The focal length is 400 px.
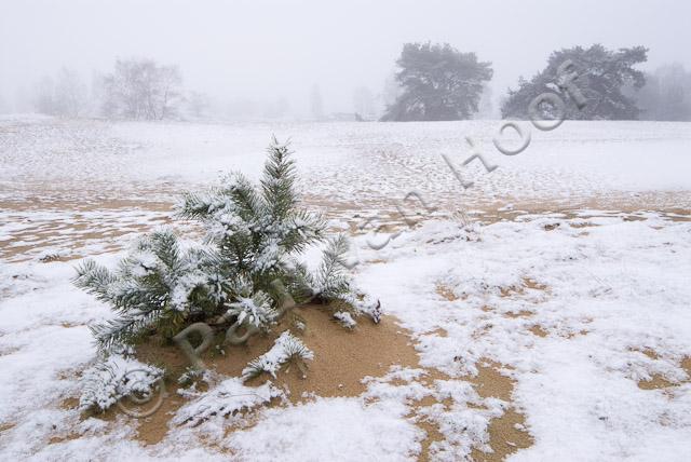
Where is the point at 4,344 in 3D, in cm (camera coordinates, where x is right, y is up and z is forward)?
(-232, -78, 276)

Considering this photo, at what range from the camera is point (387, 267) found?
4.45 m

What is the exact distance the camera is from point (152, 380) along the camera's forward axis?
6.99ft

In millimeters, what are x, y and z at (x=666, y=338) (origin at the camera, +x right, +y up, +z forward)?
(2096, -701, 2643)

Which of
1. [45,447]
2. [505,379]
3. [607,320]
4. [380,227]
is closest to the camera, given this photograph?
[45,447]

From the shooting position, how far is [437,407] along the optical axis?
6.94ft

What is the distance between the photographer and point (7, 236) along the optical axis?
608cm

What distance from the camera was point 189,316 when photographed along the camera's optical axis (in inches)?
96.2

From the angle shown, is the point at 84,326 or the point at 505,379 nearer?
the point at 505,379

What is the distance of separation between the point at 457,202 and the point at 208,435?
859 centimetres

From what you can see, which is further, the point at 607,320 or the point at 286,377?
the point at 607,320

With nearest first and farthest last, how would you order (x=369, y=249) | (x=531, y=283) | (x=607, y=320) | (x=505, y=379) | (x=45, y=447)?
(x=45, y=447) → (x=505, y=379) → (x=607, y=320) → (x=531, y=283) → (x=369, y=249)

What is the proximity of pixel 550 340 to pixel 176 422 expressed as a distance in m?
2.37

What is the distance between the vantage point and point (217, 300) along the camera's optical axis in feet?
7.27

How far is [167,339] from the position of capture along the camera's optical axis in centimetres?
245

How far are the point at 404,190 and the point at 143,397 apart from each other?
10.2 m

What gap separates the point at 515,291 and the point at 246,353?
2.41m

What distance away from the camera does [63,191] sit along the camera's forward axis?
11305 mm

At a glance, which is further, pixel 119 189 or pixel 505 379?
pixel 119 189

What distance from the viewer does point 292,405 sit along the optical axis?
2096 millimetres

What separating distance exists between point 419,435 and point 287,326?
104 centimetres

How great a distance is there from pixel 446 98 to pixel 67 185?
2813cm

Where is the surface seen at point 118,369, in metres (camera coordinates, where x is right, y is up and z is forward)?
(-1.18, -0.72, 2.11)
